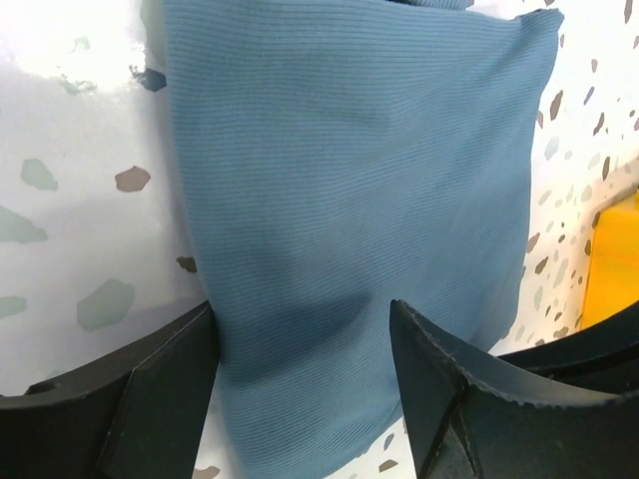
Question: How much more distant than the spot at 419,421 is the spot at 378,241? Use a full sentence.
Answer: Compared with the spot at 419,421, the spot at 378,241 is farther from the lens by 0.063 m.

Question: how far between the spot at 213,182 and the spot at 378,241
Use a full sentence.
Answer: A straight line from the spot at 213,182 to the spot at 378,241 would be 0.075 m long.

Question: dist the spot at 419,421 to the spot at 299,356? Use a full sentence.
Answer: Taking depth into account, the spot at 419,421 and the spot at 299,356 are 0.064 m apart.

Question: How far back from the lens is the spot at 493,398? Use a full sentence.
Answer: The distance between the lens and the spot at 493,398 is 0.061 m.

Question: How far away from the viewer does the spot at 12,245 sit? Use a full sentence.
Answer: From the look of it, the spot at 12,245 is 0.110 m from the camera.

